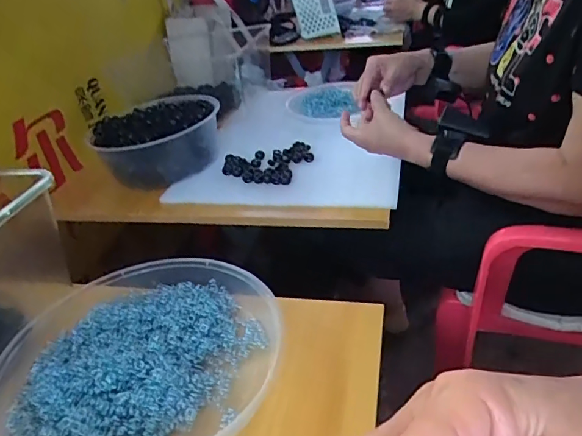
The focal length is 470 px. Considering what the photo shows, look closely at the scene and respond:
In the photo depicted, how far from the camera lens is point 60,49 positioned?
3.669 ft

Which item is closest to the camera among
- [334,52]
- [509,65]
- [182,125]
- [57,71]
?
[509,65]

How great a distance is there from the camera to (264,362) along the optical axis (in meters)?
0.399

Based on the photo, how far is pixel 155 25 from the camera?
1117mm

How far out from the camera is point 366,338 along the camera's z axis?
0.456 metres

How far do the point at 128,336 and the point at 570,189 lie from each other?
48.6cm

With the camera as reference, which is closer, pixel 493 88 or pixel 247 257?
pixel 493 88

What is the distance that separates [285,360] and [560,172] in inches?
14.38

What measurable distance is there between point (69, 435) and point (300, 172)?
20.54 inches

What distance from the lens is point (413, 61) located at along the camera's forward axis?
74.1cm

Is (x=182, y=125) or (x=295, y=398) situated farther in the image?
(x=182, y=125)

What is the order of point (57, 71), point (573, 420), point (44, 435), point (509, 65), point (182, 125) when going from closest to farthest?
point (573, 420), point (44, 435), point (509, 65), point (182, 125), point (57, 71)

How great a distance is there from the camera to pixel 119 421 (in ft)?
1.145

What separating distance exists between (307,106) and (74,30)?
58.7 cm

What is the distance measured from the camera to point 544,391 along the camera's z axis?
0.564ft

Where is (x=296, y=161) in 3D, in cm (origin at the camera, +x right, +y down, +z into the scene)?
(0.9, -9.6, 79.5)

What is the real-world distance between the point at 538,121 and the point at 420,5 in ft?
3.282

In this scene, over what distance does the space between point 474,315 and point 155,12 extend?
3.177 ft

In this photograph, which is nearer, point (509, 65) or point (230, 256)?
point (509, 65)

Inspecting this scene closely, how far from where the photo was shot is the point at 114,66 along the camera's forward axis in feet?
3.722

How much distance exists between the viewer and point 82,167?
89.2 cm

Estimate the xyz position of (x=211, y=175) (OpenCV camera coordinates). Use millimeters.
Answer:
(-132, -70, 776)

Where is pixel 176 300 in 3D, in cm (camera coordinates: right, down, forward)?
(-11.1, 8.0, 45.3)
